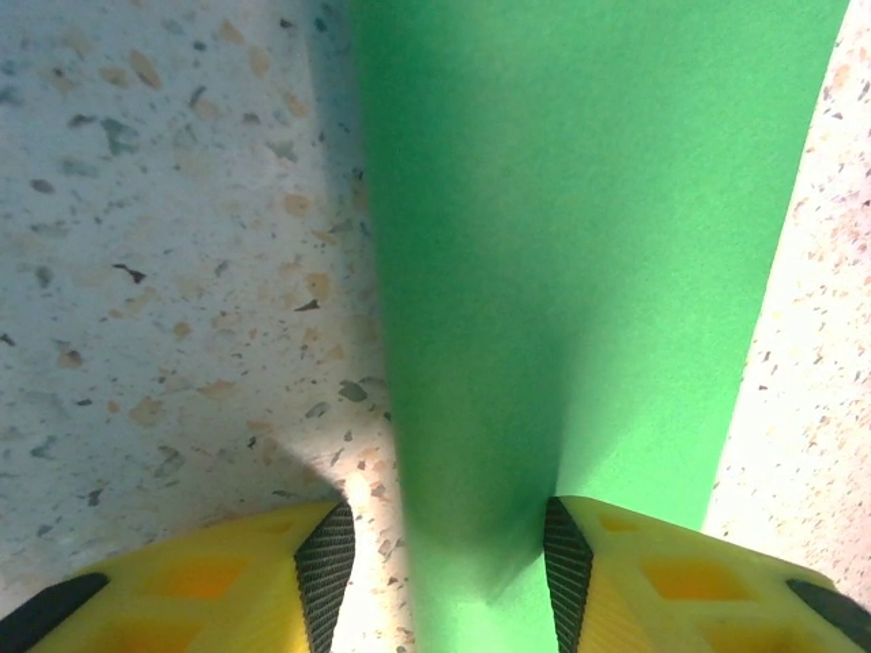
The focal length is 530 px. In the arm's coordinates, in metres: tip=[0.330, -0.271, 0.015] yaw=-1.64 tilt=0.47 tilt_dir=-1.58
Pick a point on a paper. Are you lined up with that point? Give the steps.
Paper: pixel (587, 233)
Where the gripper would land: (431, 503)
Error right in the picture ≈ 0.029 m
Error up in the picture ≈ 0.047 m
Picture right, in the arm's axes = (cos(yaw), sin(yaw)) = (cos(-1.64), sin(-1.64)) = (-0.069, -0.998)
Picture up, in the arm's axes = (-sin(yaw), cos(yaw)) = (0.998, -0.069)
Move = error right * picture right + error up * picture up = 0.029 * (-0.069, -0.998) + 0.047 * (0.998, -0.069) = (0.045, -0.032) m
Goal = tip + move = (0.330, -0.271) + (0.045, -0.032) = (0.375, -0.303) m
Distance to move = sqrt(0.045^2 + (-0.032)^2) = 0.055 m
Lined up (within 0.02 m)? 0.055 >= 0.02, so no
